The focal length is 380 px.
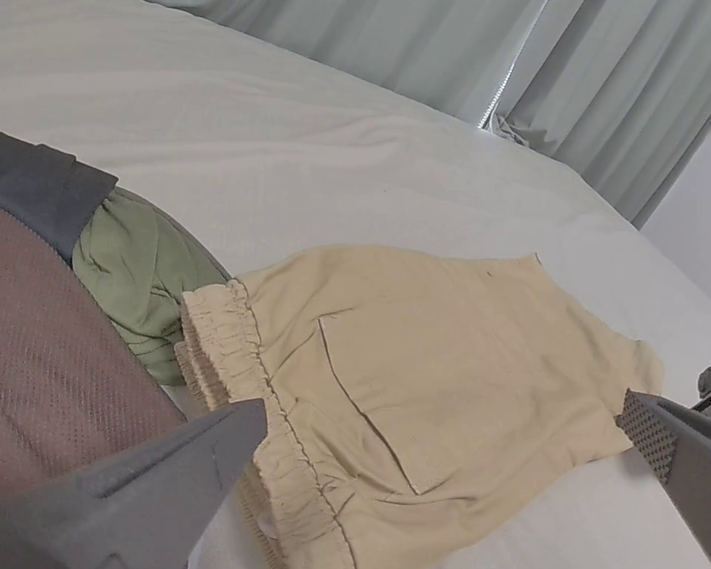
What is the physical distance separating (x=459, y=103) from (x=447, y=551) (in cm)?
131.2

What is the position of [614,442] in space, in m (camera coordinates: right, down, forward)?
(0.226, 0.156, 0.294)

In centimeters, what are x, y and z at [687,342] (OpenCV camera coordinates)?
(59.9, 13.7, 54.7)

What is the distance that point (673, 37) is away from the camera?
105.0 cm

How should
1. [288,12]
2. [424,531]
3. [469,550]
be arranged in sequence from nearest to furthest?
[424,531], [469,550], [288,12]

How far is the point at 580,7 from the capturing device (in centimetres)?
95.5

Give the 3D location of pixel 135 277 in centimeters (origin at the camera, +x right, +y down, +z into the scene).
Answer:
(-13.3, 0.0, 22.4)

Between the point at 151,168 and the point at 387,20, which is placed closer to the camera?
the point at 151,168

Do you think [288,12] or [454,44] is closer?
[288,12]

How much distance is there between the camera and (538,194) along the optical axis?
85.7cm

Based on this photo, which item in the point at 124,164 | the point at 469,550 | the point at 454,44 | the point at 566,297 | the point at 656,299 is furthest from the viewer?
the point at 454,44

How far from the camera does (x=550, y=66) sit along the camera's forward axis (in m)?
1.13

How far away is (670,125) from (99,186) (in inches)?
84.36

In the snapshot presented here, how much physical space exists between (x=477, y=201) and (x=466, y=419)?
0.48m

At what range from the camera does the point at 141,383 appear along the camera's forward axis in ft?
0.65

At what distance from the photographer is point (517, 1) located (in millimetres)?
936

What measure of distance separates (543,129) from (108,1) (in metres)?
1.48

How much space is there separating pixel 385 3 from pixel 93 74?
0.85 meters

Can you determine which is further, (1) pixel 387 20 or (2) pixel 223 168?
(1) pixel 387 20

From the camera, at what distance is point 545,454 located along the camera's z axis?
0.837ft

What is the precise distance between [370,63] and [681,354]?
1110mm

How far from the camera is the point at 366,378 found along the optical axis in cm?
23.7

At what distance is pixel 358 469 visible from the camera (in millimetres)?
186
